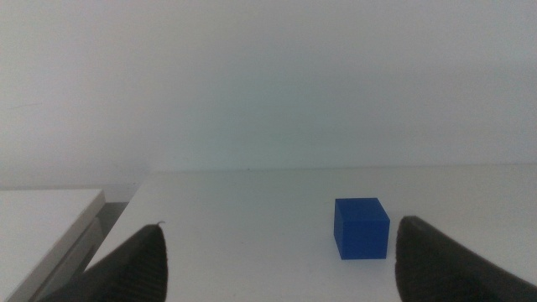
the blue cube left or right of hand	Right.
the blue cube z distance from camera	41.8 cm.
